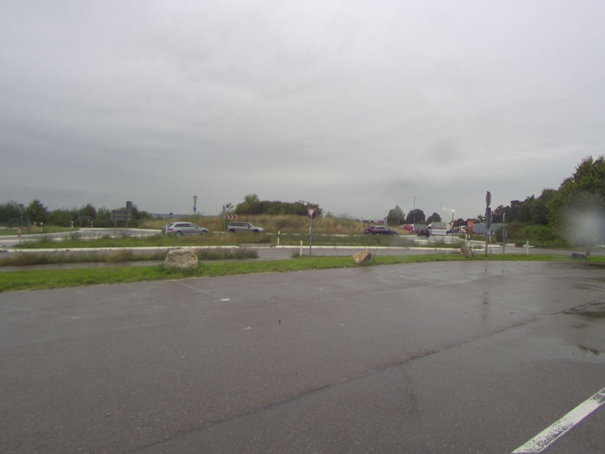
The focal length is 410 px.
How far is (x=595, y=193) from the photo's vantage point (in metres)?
21.6

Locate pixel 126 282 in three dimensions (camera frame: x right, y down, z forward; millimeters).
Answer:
(-3708, 1133, 8913)

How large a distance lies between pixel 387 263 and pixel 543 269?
5008mm

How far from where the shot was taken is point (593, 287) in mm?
9601

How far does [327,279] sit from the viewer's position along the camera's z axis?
32.6 feet

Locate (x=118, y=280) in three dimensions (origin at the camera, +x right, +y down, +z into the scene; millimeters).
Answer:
(-4010, 1132, 9220)

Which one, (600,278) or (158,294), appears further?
(600,278)

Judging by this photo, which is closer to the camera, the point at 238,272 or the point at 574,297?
the point at 574,297

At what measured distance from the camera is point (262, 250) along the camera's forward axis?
30888 millimetres

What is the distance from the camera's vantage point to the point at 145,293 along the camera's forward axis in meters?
7.80

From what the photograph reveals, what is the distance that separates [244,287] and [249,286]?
0.37 ft

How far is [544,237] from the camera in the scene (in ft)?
157

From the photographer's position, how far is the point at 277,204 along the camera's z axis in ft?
225

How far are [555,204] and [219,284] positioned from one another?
21.7 metres

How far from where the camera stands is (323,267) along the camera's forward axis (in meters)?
12.5

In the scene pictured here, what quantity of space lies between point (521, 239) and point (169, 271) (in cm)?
4534

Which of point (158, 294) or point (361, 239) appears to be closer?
point (158, 294)

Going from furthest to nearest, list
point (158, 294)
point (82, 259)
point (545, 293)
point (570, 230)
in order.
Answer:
point (570, 230) → point (82, 259) → point (545, 293) → point (158, 294)

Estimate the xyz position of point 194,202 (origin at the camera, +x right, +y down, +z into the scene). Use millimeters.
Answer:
(-9738, -2139, 37794)

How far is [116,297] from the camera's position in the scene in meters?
7.37

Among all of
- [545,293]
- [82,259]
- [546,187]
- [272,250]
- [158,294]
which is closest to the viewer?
[158,294]

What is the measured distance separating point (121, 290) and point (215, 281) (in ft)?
6.52

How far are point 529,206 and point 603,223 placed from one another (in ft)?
129
